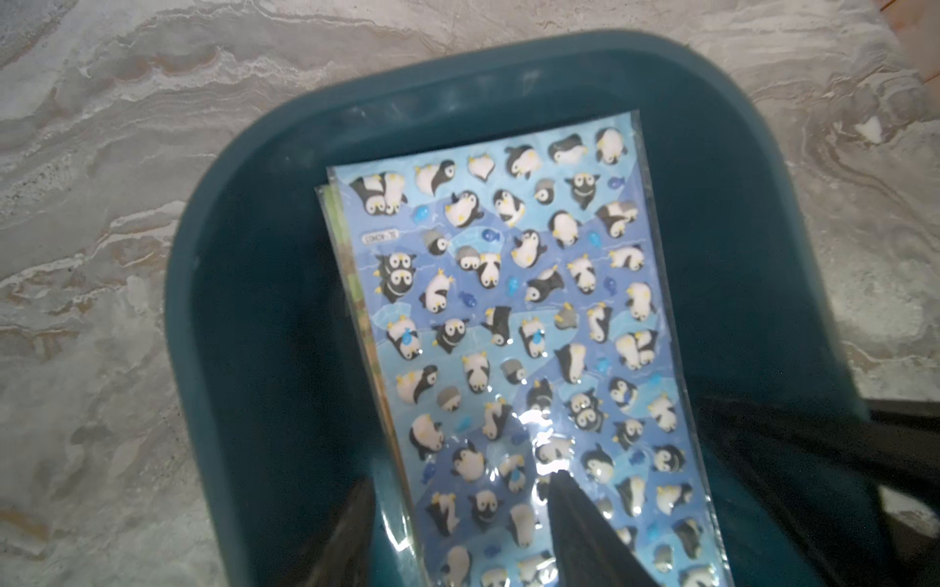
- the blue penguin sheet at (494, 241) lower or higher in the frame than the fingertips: higher
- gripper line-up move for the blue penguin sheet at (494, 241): right by 10 millimeters, up by 56 millimeters
